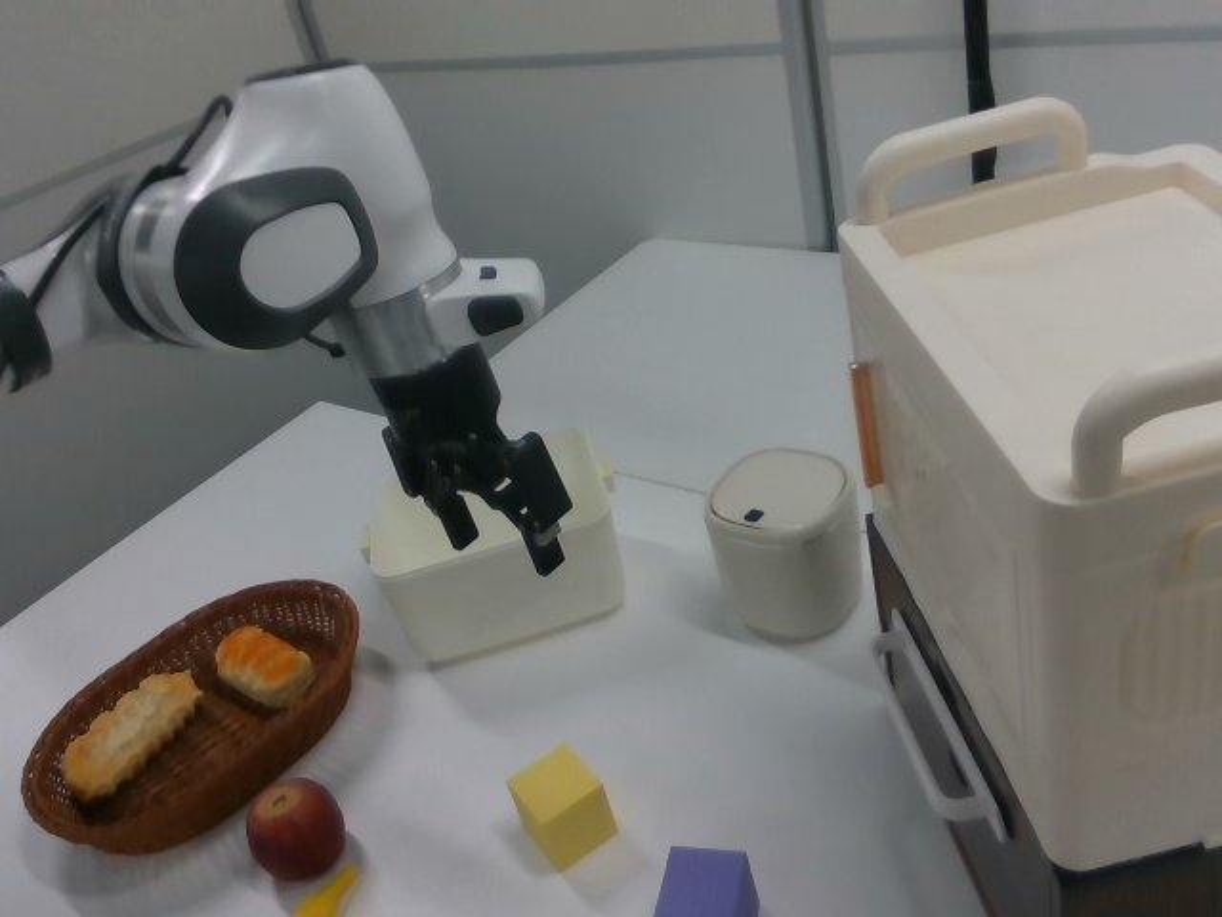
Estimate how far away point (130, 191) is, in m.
0.66
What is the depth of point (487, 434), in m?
0.74
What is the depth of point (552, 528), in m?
0.77
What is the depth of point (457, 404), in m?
0.72
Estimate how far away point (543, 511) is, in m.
0.74
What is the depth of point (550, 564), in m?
0.77
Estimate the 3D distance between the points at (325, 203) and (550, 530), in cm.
26.2
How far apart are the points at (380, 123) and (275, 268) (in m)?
0.11
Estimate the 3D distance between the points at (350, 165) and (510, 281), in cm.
11.6
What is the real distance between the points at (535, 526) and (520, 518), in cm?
1.2
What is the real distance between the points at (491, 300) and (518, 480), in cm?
11.4
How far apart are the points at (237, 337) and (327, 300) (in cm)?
5.2
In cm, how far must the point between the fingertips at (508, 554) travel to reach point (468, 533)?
4.5
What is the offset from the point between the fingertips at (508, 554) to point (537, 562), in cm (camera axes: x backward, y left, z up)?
4.4, -2.3, -0.1
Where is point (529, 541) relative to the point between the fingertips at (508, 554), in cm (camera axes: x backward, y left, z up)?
5.3, -1.9, 1.3
